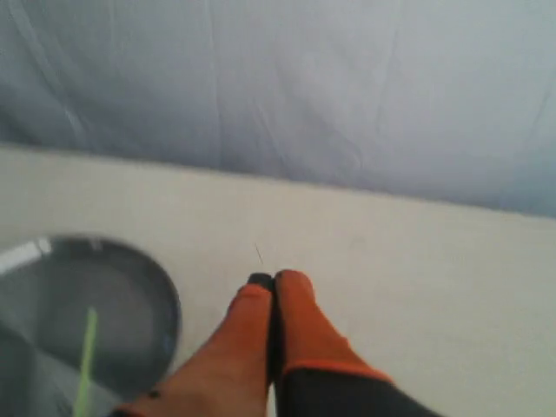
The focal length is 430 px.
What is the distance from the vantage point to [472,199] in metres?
0.731

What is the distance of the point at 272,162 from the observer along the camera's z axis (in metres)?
0.731

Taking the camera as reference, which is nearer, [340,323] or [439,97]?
[340,323]

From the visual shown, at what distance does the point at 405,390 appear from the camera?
40.0 centimetres

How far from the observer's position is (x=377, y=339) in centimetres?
43.5

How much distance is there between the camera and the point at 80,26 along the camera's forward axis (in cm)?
59.8

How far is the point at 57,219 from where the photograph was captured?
53.4 cm

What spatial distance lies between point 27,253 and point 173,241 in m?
0.156

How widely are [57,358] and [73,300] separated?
0.208 ft

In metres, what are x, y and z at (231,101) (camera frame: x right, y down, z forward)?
(-0.069, -0.134, 0.652)

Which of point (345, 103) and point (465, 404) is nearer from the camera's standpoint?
point (465, 404)

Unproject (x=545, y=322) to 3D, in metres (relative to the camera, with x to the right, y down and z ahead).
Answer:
(0.290, 0.144, 0.467)

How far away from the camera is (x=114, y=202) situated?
0.564 meters

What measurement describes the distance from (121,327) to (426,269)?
1.126ft

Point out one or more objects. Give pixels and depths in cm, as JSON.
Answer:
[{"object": "plate", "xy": [130, 294], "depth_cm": 44.4}]

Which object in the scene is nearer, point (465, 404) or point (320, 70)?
point (465, 404)

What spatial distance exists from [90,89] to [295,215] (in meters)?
0.385

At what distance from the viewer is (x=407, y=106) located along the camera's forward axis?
62.0 centimetres
